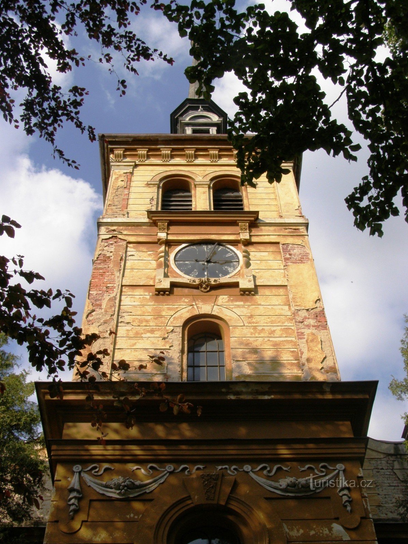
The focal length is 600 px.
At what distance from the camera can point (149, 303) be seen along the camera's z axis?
12.6 metres

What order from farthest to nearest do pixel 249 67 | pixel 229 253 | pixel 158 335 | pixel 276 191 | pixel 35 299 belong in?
pixel 276 191
pixel 229 253
pixel 158 335
pixel 249 67
pixel 35 299

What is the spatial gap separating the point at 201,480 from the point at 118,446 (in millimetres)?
1391

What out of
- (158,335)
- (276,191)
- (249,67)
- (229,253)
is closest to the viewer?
(249,67)

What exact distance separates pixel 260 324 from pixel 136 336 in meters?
2.53

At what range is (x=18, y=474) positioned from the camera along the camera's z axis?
32.2 feet

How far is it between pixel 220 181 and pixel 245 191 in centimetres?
111

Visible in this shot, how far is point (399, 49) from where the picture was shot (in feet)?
42.6

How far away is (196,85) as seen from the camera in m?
28.8

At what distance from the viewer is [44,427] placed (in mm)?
10098

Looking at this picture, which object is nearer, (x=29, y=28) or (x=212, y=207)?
(x=29, y=28)

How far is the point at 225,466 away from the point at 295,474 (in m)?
1.07

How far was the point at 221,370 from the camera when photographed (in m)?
11.6

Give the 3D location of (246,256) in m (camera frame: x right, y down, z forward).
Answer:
(1.00, -0.37, 14.06)

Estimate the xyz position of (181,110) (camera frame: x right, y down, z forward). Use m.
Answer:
(-0.96, -6.88, 25.36)

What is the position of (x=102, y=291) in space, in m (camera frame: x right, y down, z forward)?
(-2.21, 0.43, 12.91)

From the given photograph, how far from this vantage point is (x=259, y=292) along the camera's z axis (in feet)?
42.7

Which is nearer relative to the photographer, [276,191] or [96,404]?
[96,404]

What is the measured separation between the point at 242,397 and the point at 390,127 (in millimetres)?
4826

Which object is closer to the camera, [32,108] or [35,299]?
[35,299]

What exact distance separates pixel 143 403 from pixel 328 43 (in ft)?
20.4

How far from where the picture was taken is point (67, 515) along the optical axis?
844 centimetres

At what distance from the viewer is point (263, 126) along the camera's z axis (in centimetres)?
930
